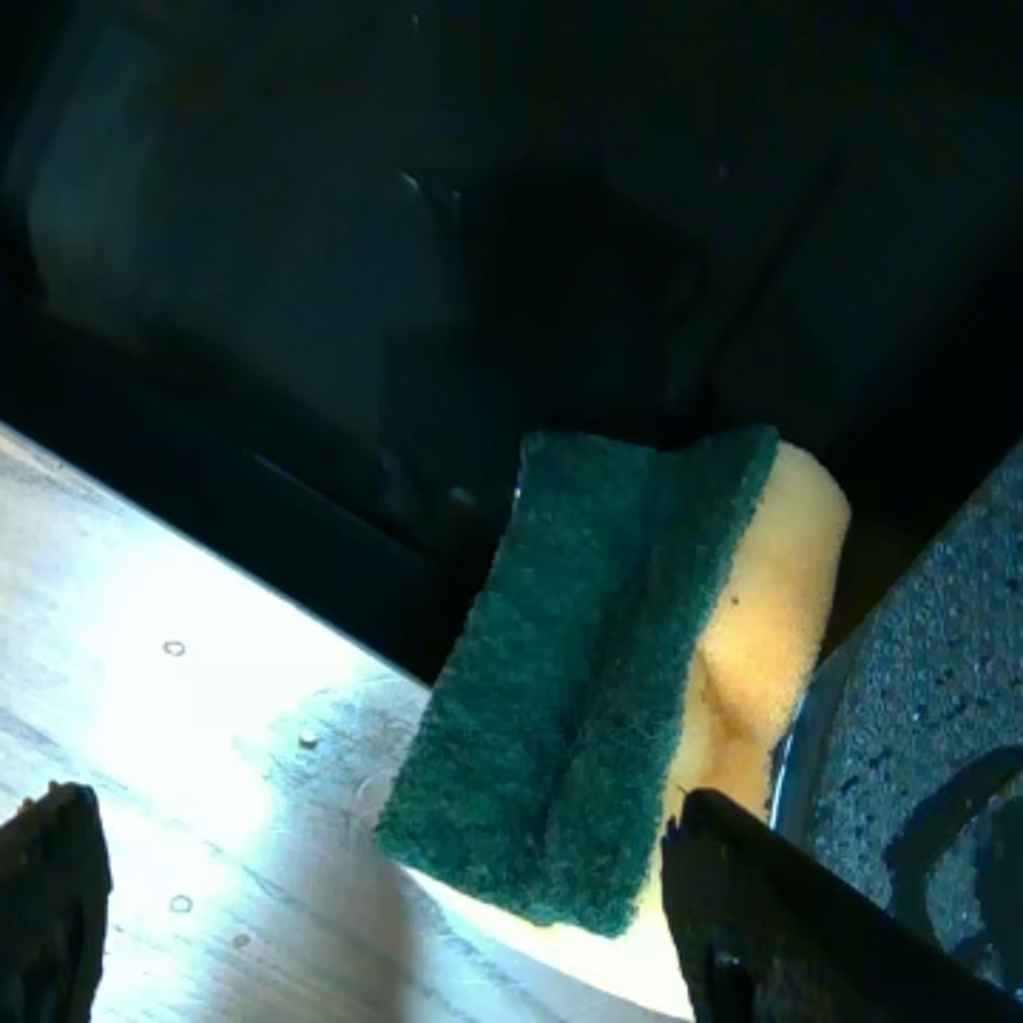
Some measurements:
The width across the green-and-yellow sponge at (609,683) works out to 54mm.
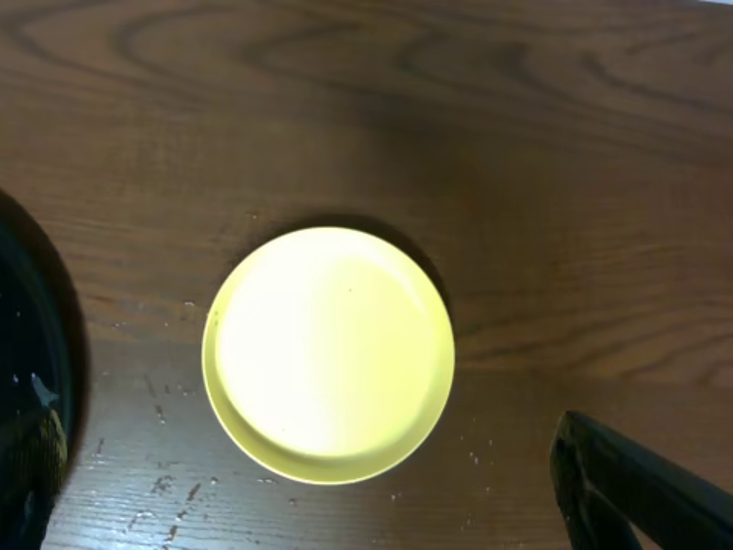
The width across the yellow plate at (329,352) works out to 187mm.
